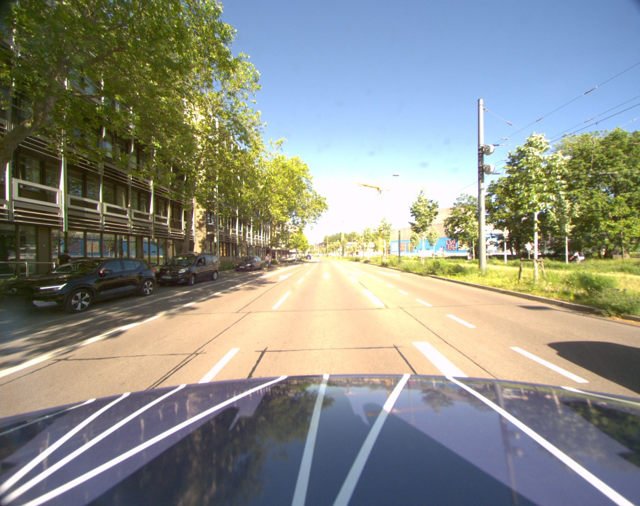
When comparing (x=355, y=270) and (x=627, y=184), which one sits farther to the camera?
(x=627, y=184)

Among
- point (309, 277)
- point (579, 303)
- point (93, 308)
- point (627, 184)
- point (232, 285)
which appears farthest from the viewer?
point (627, 184)

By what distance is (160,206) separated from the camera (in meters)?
26.3

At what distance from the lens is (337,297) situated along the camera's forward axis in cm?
900

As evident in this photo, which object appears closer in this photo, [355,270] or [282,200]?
[355,270]

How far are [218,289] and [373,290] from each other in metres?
8.00

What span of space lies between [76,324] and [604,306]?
42.4ft

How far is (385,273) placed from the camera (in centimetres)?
1832

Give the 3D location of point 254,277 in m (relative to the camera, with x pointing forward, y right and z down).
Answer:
(18.30, -4.93, 1.89)

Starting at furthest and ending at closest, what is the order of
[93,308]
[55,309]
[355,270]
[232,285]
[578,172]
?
1. [578,172]
2. [355,270]
3. [232,285]
4. [93,308]
5. [55,309]

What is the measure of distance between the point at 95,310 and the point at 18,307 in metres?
1.85

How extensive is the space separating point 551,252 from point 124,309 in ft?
187

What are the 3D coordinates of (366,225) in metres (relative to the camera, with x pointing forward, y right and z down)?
(39.93, 7.96, -4.58)

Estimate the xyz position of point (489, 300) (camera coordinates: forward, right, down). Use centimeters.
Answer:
(772, 562, 157)

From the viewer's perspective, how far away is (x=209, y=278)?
49.4 ft

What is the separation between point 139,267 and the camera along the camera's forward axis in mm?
9935

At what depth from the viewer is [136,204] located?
2262 cm

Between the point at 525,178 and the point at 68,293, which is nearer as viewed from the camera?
the point at 68,293

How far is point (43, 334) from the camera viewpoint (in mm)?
5938

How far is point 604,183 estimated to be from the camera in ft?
103

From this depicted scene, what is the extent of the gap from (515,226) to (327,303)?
153 ft

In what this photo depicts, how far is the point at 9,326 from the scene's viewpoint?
6547 millimetres

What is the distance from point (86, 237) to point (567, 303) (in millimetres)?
26276
